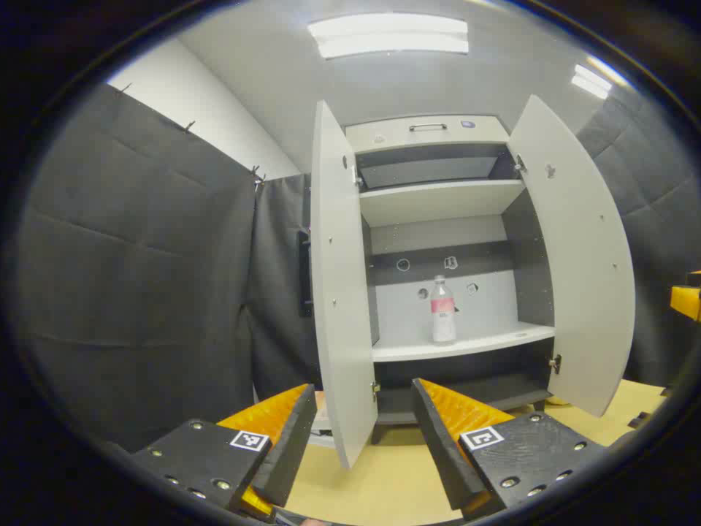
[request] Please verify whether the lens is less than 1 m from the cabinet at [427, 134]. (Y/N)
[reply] Y.
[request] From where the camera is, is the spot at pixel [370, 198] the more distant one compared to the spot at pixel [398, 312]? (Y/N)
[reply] N.
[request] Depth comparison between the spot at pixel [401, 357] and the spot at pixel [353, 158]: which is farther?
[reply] It would be the spot at pixel [353, 158].
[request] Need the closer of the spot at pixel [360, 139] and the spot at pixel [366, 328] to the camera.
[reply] The spot at pixel [366, 328] is closer.
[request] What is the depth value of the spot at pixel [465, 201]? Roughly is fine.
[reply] Approximately 0.67 m.
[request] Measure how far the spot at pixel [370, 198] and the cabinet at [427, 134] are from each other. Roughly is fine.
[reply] About 0.31 m, straight-line.
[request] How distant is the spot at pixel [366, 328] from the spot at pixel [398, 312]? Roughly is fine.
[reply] They're about 0.30 m apart.
